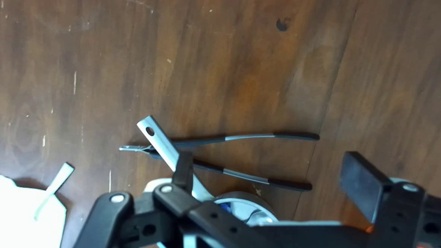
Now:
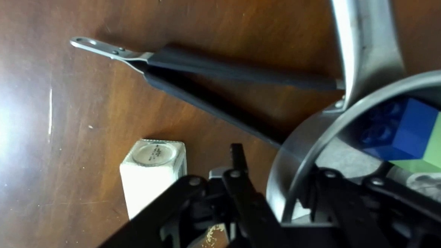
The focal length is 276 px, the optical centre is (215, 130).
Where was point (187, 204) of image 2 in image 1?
on the gripper
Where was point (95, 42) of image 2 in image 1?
[128, 146]
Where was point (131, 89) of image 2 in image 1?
[145, 163]
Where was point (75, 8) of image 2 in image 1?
[120, 134]
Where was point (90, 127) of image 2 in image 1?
[128, 185]
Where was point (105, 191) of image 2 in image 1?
hidden
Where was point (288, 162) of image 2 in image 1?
on the gripper
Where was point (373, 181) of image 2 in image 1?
on the gripper
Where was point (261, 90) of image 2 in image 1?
[201, 151]
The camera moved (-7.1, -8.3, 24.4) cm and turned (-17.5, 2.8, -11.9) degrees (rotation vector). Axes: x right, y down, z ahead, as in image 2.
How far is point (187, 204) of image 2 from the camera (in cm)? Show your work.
Match in image 1: it moves with the camera, so can't triangulate
Depth by eye ≈ 10.6 cm
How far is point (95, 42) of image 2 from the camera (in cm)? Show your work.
Match in image 1: (128, 146)
Lens distortion: small
Corrected for the turn = (128, 146) rotated by (17.5, -2.8, 11.9) degrees = (117, 39)
Disparity in x = 117 − 95 = 22 px
Pixels from centre = 117 − 215 = -98 px
Depth = (focal length × move right − pixels from centre × move ahead) ÷ disparity = (276 × (-7.1) − (-98) × 24.4) ÷ 22 = (-1959.6 − (-2391.2)) ÷ 22 = 431.6 ÷ 22 = 19.6 cm
